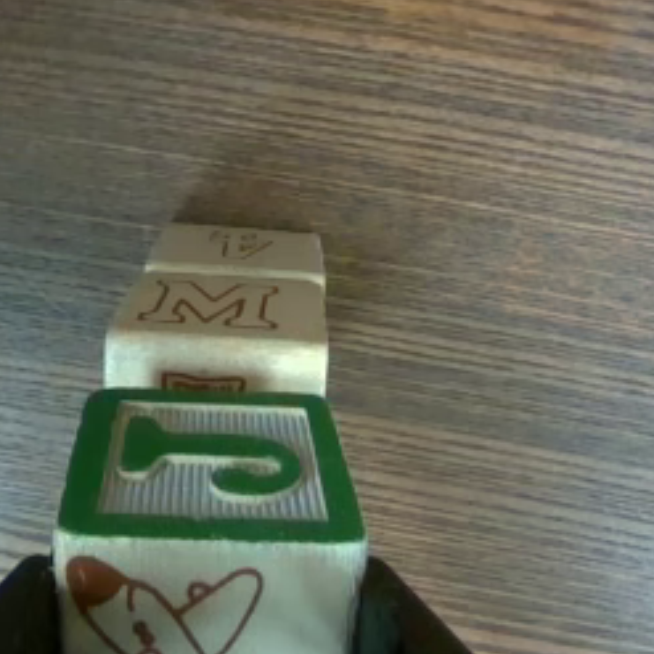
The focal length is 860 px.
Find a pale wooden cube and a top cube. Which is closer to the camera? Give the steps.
Pale wooden cube: at (210, 538), depth ≈ 8.2 cm
Top cube: at (218, 250), depth ≈ 15.0 cm
Compare the depths: 8.2 < 15.0
Closer to the camera: pale wooden cube
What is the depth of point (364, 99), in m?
0.161
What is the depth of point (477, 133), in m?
0.161
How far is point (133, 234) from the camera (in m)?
0.173
